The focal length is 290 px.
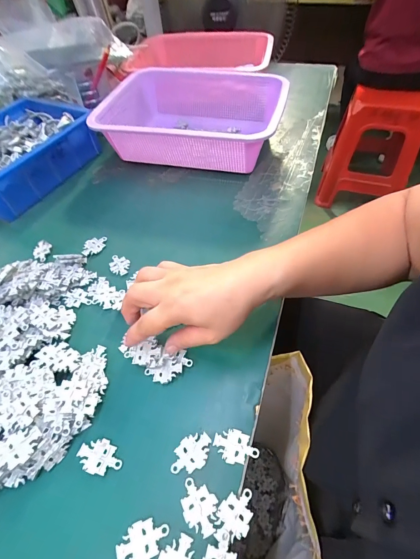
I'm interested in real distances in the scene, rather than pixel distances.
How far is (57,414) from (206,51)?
781 mm

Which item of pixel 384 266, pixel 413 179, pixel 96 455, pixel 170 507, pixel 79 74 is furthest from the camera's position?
pixel 413 179

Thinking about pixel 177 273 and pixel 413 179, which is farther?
pixel 413 179

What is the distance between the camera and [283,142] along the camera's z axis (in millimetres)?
532

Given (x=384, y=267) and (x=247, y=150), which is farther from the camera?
(x=247, y=150)

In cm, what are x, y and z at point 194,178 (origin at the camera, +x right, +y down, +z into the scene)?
(-2.6, -16.9, 48.7)

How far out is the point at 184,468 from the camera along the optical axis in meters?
0.24

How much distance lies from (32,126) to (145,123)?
0.726 ft

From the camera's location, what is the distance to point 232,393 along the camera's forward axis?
0.28 metres

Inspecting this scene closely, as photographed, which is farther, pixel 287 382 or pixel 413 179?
pixel 413 179

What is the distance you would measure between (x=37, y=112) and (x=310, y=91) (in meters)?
0.58

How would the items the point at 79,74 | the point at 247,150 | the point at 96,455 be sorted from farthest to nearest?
the point at 79,74, the point at 247,150, the point at 96,455

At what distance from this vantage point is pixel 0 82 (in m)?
0.54

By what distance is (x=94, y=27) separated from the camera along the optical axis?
22.30 inches

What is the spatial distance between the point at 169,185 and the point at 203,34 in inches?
16.74

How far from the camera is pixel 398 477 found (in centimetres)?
16.2

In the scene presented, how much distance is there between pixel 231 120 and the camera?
567 mm

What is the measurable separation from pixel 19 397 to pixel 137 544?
0.501 feet

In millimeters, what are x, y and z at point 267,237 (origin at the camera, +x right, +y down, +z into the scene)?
(79, -58, 398)

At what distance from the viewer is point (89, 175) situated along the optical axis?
513 mm

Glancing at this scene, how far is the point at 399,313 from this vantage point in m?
0.21

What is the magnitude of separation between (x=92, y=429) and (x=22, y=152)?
404 millimetres

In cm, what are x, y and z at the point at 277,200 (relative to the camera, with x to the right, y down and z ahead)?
(10.1, -11.8, 43.7)
